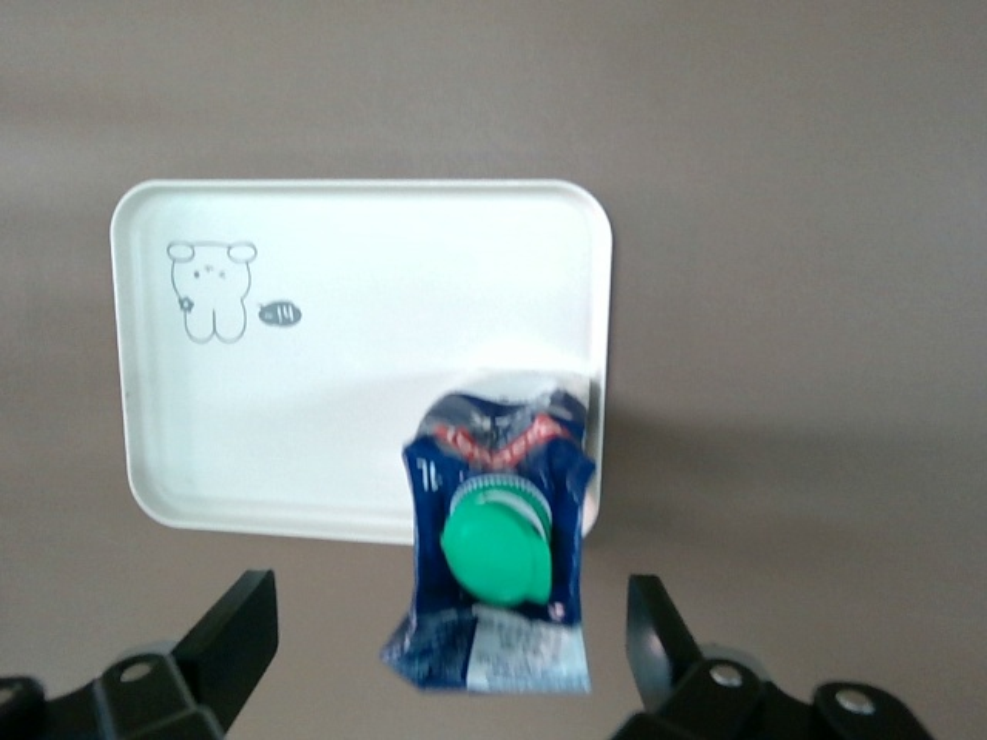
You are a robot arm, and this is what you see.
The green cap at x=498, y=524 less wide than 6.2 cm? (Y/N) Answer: Y
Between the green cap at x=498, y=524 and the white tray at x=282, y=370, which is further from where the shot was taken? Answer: Looks like the white tray.
